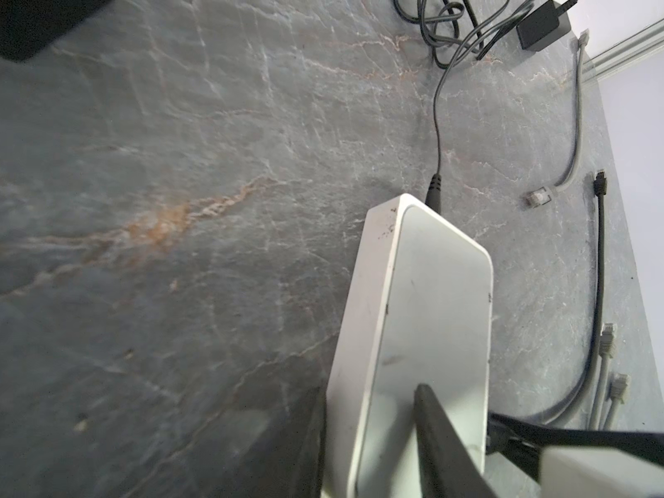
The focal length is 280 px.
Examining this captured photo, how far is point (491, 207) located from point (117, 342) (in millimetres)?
208

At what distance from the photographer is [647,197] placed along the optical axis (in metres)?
0.462

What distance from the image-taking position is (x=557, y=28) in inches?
9.77

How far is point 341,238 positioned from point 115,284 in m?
0.072

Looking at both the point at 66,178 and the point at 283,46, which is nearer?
the point at 66,178

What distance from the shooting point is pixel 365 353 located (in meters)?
0.092

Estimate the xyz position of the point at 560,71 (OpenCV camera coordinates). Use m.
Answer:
(0.312, -0.227, 0.345)

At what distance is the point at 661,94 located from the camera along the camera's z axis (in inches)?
18.09

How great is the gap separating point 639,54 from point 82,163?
0.847 metres

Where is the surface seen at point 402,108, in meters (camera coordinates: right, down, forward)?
(0.040, -0.073, 0.151)

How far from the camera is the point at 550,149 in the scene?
10.71 inches

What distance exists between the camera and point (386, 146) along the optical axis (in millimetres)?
140

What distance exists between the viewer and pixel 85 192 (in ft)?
0.260

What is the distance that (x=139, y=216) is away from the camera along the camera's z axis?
0.276 feet

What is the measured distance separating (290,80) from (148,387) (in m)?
0.109

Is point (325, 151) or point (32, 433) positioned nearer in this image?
point (32, 433)

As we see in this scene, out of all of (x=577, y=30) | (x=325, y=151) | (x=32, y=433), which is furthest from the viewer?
(x=577, y=30)

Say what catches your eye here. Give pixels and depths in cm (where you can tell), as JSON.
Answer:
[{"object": "thin power lead", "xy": [434, 189], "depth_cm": 14.6}, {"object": "black cable", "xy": [600, 181]}, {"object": "white switch", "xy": [425, 322], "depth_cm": 10.3}]
